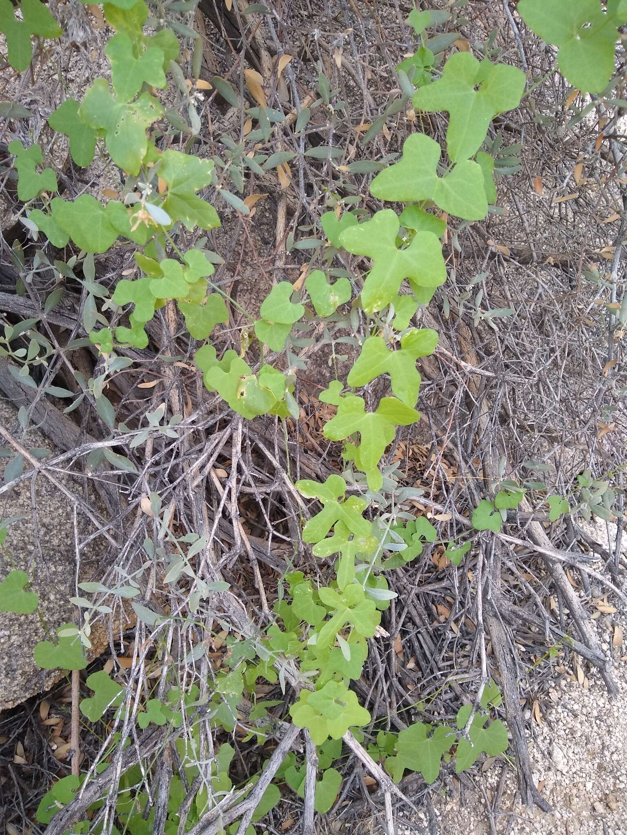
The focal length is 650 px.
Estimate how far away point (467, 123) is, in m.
0.31
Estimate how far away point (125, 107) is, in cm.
28.8
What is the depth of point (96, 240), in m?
0.33
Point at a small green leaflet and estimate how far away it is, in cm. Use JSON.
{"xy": [429, 184], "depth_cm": 30.5}
